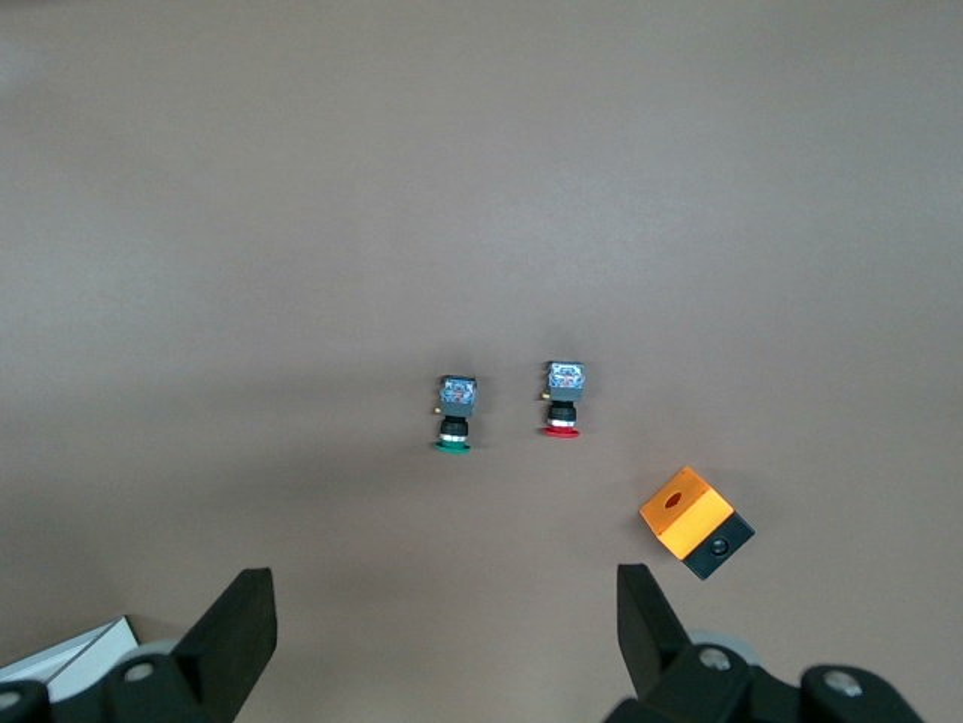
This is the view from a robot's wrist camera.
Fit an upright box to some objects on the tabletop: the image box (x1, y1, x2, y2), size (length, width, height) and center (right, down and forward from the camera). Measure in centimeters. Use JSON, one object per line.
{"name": "orange and black block", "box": [639, 467, 754, 580], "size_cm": [7.4, 7.2, 7.6], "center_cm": [21.4, 15.9, 59.2]}

